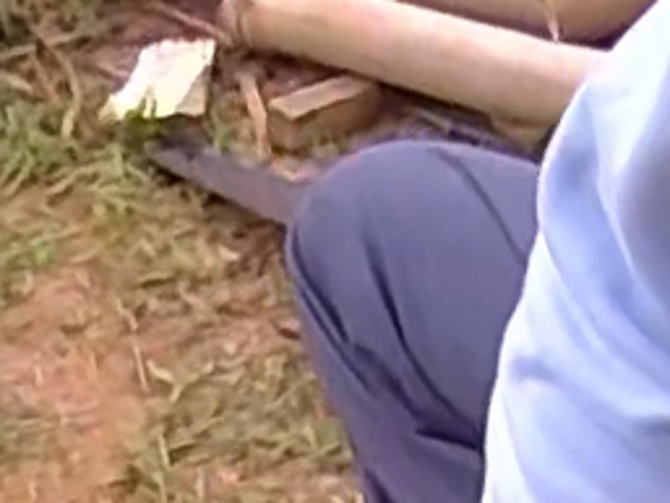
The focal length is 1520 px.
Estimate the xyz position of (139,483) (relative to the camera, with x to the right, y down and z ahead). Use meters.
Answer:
(-0.108, 0.130, 0.877)

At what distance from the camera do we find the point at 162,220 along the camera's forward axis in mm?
1061

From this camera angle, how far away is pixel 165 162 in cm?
110.5

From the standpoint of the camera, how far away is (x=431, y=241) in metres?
0.594

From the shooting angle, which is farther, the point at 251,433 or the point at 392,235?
the point at 251,433

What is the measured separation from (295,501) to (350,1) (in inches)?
16.55

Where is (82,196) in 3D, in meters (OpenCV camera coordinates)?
(-0.173, -0.038, 1.077)

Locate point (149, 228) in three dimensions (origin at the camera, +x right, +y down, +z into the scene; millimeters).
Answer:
(-124, -16, 1054)

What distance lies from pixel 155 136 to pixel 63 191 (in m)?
0.082

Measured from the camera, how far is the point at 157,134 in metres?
1.124

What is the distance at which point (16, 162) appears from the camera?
1.100 metres

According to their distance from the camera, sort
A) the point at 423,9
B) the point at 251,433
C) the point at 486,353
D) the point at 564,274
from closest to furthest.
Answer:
1. the point at 564,274
2. the point at 486,353
3. the point at 251,433
4. the point at 423,9

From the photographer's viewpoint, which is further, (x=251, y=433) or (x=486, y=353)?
(x=251, y=433)

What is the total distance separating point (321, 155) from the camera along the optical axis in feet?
3.722

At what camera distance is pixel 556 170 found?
0.426 metres

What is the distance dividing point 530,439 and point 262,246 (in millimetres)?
627

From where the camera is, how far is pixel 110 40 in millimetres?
1210

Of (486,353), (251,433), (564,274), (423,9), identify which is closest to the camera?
(564,274)

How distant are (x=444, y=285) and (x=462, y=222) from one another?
28 millimetres

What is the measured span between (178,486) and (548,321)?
47.5 cm

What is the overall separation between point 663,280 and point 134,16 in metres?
0.904

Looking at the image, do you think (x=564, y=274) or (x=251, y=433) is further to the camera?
(x=251, y=433)

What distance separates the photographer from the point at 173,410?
36.41 inches
